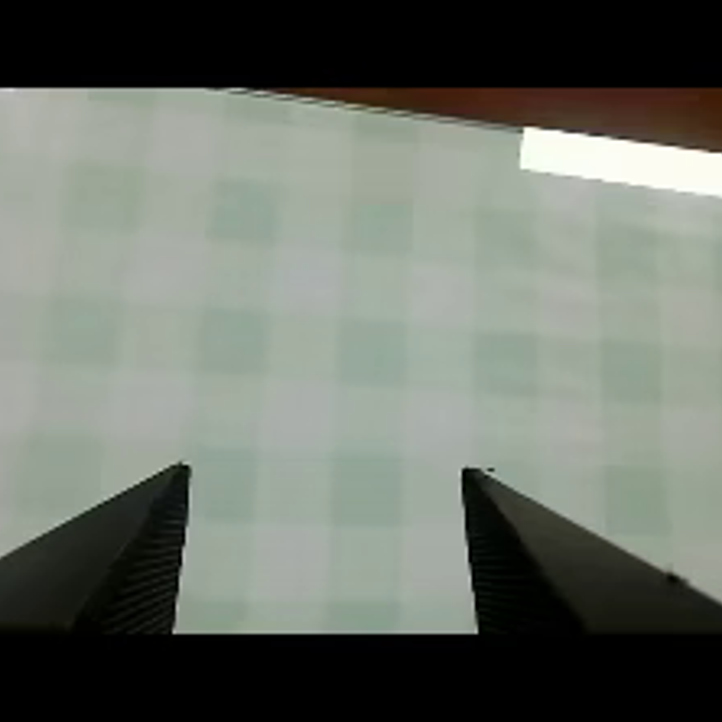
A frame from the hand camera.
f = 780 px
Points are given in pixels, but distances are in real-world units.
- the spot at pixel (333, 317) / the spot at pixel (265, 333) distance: 0.04 metres
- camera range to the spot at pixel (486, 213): 0.46 metres
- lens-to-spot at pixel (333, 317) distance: 0.43 metres
